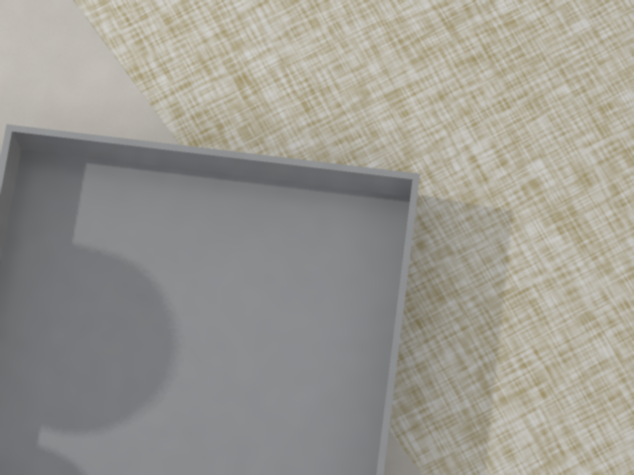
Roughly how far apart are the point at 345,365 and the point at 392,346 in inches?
1.27

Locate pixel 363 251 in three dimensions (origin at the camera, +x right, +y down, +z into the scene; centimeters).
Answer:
(2.0, 0.6, 84.3)

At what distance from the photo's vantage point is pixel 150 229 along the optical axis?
0.847 meters

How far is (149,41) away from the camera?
876 mm

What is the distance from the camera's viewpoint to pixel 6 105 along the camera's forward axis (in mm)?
868

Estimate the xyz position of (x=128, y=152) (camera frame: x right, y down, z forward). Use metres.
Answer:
(-0.082, -0.037, 0.842)

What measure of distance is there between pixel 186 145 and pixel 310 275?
0.255 ft

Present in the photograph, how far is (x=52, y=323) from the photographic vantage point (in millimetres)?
836

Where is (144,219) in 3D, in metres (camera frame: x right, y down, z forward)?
(-0.076, -0.008, 0.849)

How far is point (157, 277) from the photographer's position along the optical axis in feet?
2.760

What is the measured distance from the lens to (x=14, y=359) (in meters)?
0.832

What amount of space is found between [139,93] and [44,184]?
0.060 metres

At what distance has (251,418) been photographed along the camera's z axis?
2.700 ft

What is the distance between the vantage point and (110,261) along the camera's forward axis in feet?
2.767

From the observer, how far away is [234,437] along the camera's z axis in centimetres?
82.1

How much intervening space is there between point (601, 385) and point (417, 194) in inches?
4.49

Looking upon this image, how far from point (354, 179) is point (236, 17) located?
10.1cm

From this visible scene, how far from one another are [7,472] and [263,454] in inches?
4.27
